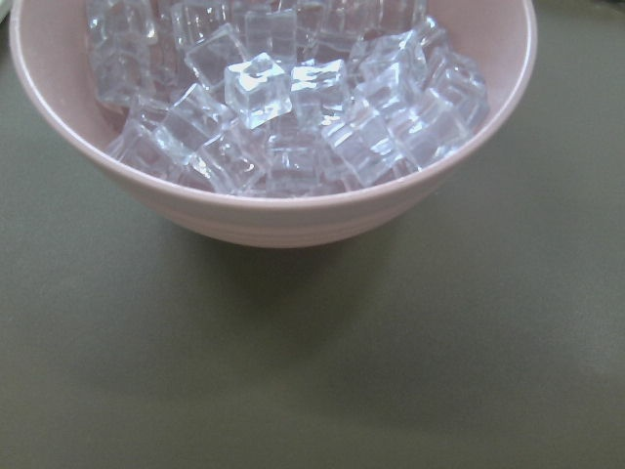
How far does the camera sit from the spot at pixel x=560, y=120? about 29.0 cm
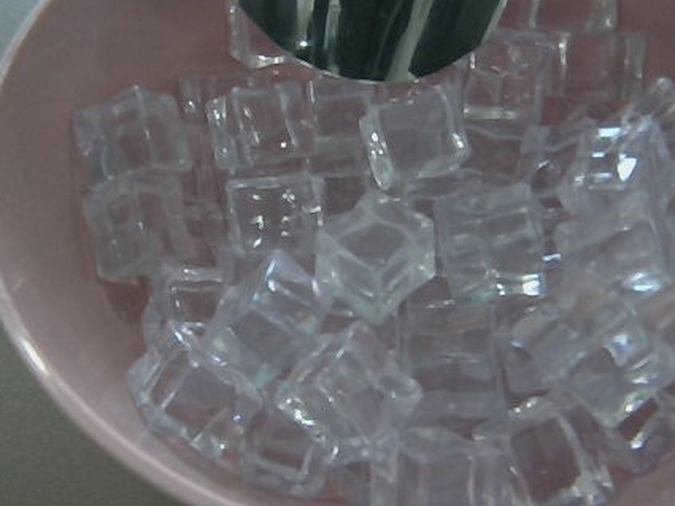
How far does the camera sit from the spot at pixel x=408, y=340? about 18.4 cm
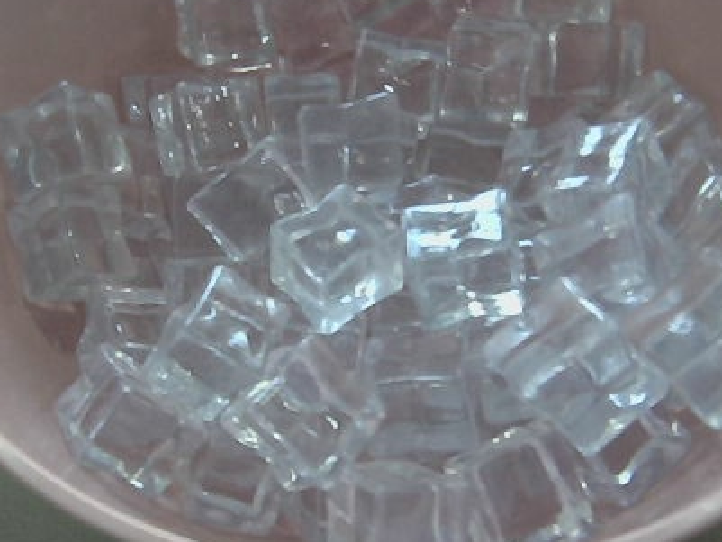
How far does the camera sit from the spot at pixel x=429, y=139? about 22.7 cm
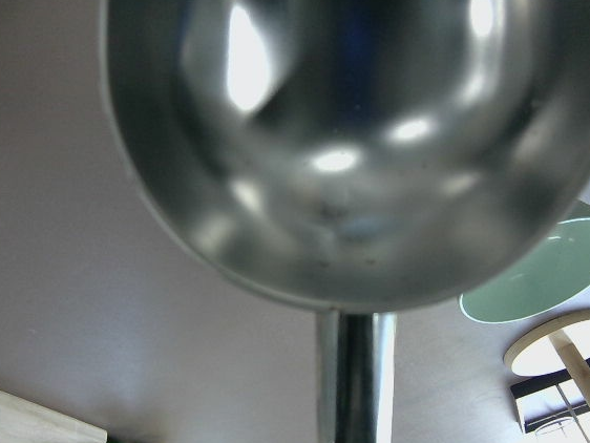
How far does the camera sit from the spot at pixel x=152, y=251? about 36.1 cm
